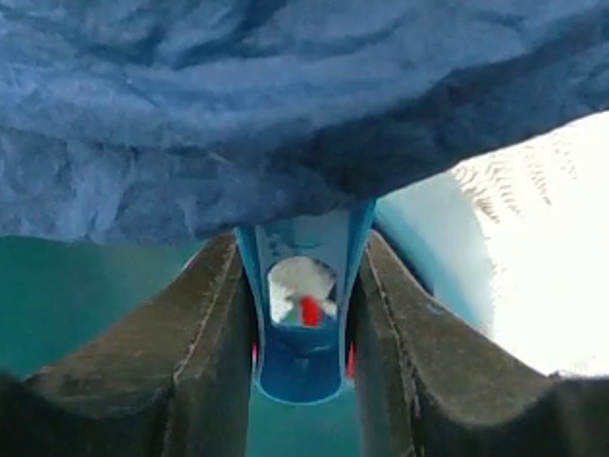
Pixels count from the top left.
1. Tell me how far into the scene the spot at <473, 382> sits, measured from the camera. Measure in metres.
~0.075 m
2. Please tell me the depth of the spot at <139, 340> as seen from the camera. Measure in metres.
~0.089 m
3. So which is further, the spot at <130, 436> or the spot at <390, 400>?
the spot at <390, 400>
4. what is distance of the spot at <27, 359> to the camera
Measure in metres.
~0.325 m
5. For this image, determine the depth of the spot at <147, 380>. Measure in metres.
~0.074 m
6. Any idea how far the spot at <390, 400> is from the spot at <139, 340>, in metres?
~0.029 m
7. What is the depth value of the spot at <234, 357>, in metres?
~0.108 m
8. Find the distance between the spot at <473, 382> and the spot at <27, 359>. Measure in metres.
~0.286 m
